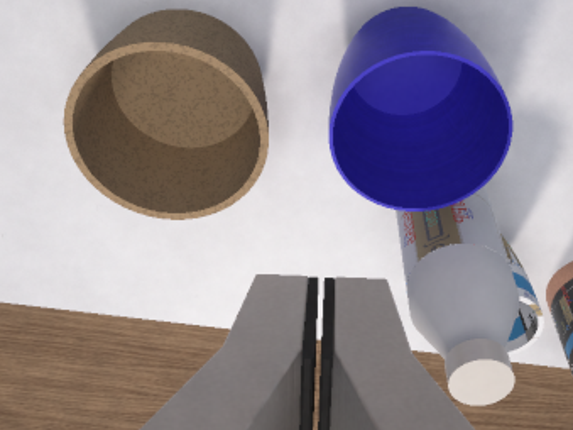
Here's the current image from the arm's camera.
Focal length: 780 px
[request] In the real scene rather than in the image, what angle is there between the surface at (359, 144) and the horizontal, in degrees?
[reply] 83
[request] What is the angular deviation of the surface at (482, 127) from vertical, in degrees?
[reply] 5
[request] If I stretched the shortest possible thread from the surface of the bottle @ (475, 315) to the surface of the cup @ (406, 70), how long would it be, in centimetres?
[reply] 1.5
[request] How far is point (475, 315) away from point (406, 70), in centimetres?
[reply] 15.0
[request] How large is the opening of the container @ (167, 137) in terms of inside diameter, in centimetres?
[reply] 9.5
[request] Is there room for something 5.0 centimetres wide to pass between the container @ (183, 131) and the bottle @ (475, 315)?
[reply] yes
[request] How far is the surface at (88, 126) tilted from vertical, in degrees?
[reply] 5
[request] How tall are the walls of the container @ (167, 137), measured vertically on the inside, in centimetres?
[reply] 5.9
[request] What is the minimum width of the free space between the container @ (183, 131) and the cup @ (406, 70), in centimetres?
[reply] 3.2
